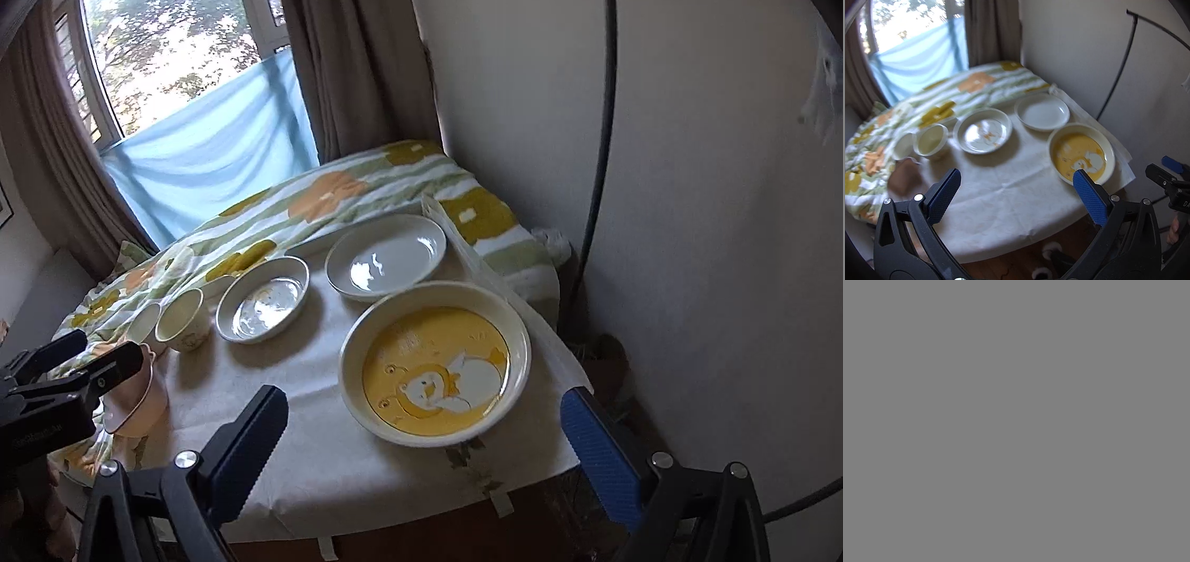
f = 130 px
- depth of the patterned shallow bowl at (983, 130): 41.9 cm
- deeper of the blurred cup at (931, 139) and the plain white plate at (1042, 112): the plain white plate
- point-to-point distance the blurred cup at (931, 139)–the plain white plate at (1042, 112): 39.5 cm
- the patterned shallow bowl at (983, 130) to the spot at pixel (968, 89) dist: 63.5 cm
